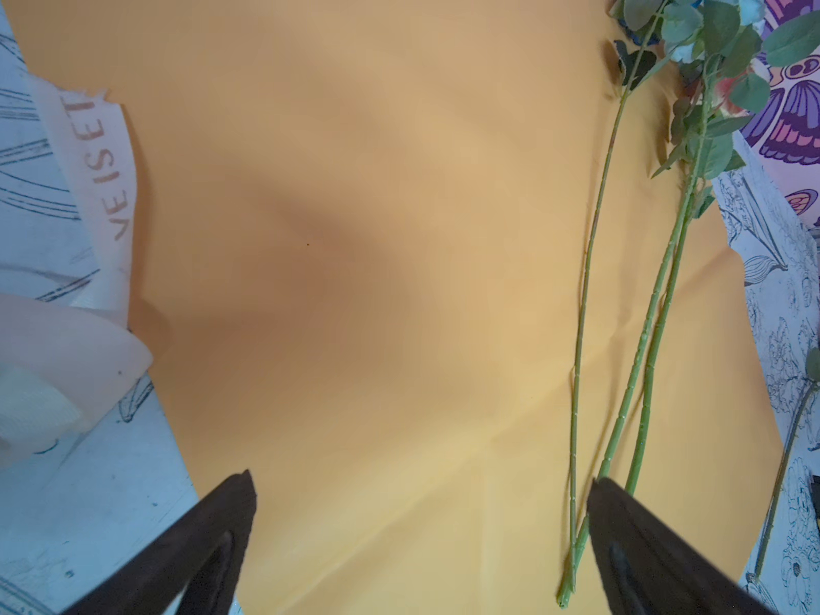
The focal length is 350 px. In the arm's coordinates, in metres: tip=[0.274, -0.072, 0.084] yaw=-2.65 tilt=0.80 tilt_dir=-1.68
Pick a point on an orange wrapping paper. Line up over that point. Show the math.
Orange wrapping paper: pixel (368, 146)
Where the gripper would land: (330, 445)
Error right in the image ≈ 0.014 m
Error up in the image ≈ 0.142 m
Image right, in the arm's axes = (cos(yaw), sin(yaw)) = (cos(-2.65), sin(-2.65)) = (-0.882, -0.472)
Image up, in the arm's axes = (-sin(yaw), cos(yaw)) = (0.472, -0.882)
Move = error right · image right + error up · image up = 0.014 · (-0.882, -0.472) + 0.142 · (0.472, -0.882) = (0.055, -0.132) m
Target = tip + move = (0.274, -0.072) + (0.055, -0.132) = (0.329, -0.204) m
Length of the move = √(0.055² + (-0.132)²) = 0.143 m
Lined up before moving (within 0.02 m)? 0.143 ≥ 0.02, so no
